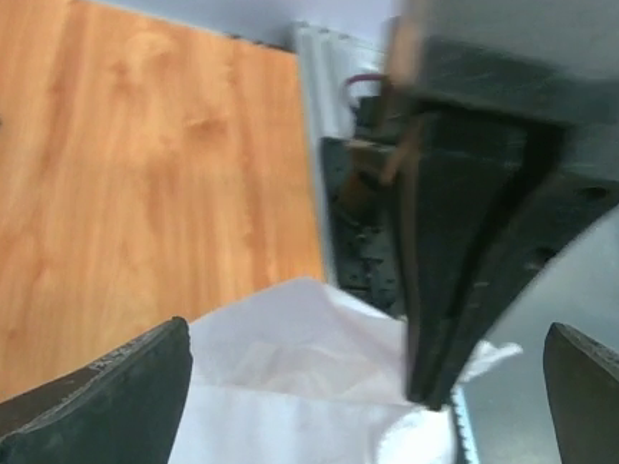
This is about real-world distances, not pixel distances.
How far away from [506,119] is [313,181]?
552 mm

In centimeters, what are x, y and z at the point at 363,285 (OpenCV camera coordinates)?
(5.5, 5.4, 61.9)

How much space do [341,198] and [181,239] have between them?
176mm

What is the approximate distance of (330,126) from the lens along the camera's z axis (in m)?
0.746

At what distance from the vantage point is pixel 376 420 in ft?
0.738

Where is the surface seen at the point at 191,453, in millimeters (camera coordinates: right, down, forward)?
(-47, 89, 251)

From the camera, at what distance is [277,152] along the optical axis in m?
0.689

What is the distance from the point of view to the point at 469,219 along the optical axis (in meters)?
0.157

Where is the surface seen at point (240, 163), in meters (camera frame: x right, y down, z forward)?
(-0.070, -0.070, 0.659)

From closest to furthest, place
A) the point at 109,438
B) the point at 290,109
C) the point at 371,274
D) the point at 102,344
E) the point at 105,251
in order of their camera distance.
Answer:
1. the point at 109,438
2. the point at 102,344
3. the point at 105,251
4. the point at 371,274
5. the point at 290,109

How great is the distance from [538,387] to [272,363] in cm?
45.6

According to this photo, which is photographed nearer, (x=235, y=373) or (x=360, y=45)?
(x=235, y=373)

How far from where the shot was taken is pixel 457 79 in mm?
128

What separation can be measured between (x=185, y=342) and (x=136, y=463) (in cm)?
3.6

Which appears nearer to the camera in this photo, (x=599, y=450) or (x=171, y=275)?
(x=599, y=450)

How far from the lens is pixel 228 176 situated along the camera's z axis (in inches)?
25.32

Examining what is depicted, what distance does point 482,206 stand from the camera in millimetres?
151

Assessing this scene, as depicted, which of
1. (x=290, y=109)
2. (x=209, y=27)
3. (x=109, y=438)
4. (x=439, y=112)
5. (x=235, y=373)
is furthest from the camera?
(x=209, y=27)

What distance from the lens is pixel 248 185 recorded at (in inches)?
25.43

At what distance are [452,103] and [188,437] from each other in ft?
0.599

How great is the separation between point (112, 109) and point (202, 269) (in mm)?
197

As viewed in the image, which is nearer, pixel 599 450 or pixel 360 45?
pixel 599 450

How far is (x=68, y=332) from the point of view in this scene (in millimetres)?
492
